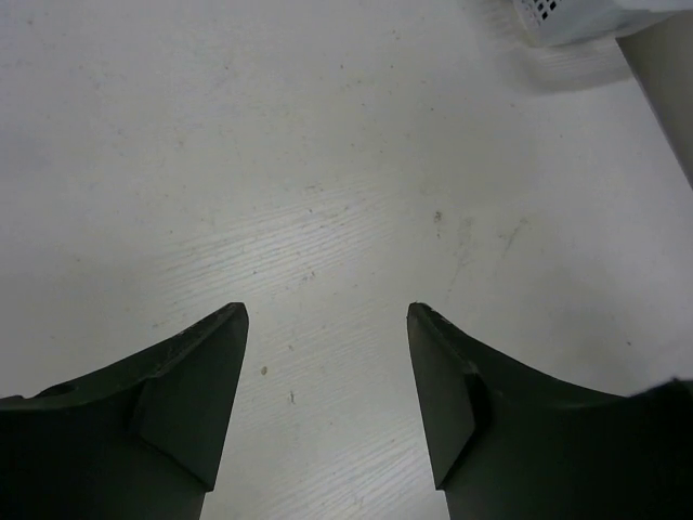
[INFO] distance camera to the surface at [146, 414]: 76mm
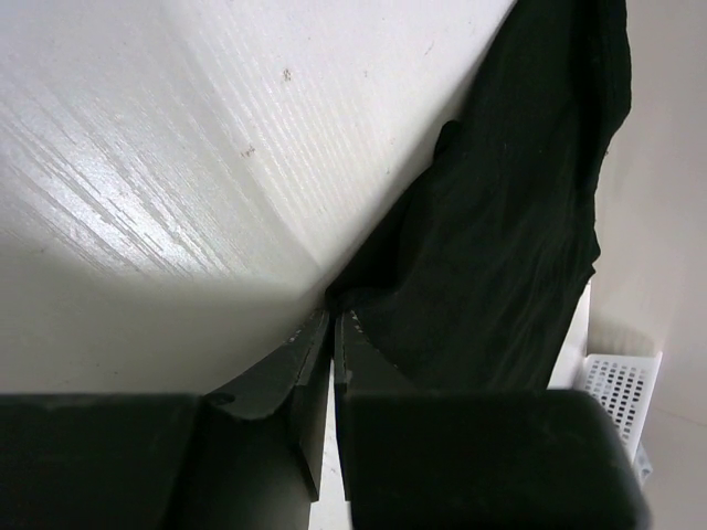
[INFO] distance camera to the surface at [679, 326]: 647mm
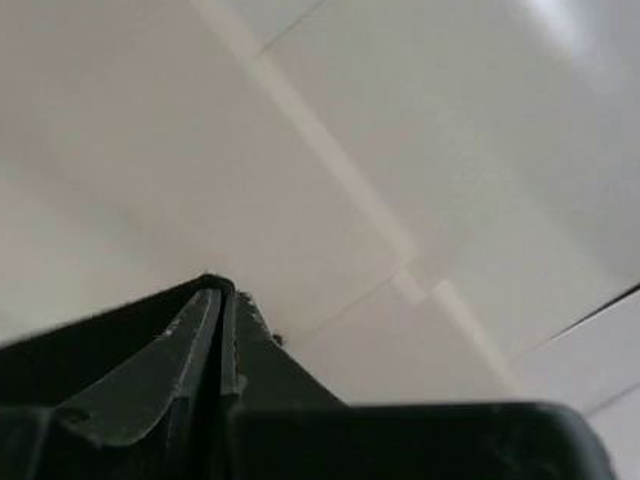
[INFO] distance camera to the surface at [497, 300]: 1345mm
